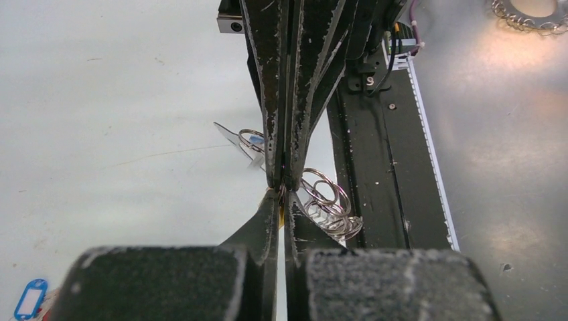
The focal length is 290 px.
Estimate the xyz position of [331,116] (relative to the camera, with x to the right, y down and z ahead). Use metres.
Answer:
(0.073, -0.073, 0.467)

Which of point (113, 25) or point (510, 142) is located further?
point (113, 25)

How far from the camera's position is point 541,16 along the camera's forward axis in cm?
51.5

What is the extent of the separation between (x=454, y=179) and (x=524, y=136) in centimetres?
14.1

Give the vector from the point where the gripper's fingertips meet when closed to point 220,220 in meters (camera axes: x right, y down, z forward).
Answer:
(-0.092, 0.065, 0.260)

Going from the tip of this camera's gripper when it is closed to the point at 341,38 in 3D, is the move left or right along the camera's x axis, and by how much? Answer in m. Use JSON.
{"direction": "right", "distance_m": 0.027}

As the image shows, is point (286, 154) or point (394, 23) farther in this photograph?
point (394, 23)

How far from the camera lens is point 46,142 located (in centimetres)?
44.7

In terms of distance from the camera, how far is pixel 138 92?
475 mm

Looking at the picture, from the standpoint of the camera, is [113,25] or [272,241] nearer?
[272,241]

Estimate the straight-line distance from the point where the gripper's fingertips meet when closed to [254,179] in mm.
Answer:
282

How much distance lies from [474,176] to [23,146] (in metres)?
0.69

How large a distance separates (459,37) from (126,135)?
589mm

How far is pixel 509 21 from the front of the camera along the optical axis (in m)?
0.51

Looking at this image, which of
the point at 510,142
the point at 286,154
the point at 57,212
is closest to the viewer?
the point at 286,154

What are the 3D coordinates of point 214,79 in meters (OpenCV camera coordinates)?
(-0.121, -0.136, 0.482)

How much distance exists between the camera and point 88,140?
44.8 centimetres

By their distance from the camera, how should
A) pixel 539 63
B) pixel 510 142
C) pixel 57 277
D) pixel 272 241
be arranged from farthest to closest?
pixel 539 63 → pixel 510 142 → pixel 57 277 → pixel 272 241

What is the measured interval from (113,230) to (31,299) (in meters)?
0.12

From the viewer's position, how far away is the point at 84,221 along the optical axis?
0.41m

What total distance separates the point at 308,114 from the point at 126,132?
1.420ft

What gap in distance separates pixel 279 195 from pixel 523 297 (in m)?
0.43

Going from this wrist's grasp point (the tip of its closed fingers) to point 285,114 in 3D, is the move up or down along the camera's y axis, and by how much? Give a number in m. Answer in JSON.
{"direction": "up", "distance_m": 0.036}

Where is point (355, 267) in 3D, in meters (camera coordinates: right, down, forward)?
(0.008, 0.012, 0.033)

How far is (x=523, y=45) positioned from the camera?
0.50m

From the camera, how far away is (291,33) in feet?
0.33

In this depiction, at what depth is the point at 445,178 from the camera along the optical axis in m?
0.42
